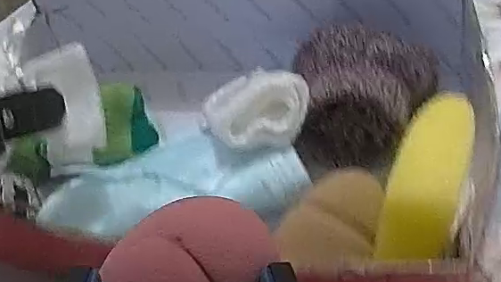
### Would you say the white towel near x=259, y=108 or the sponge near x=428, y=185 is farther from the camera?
The white towel.

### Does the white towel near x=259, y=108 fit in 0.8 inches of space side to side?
No.

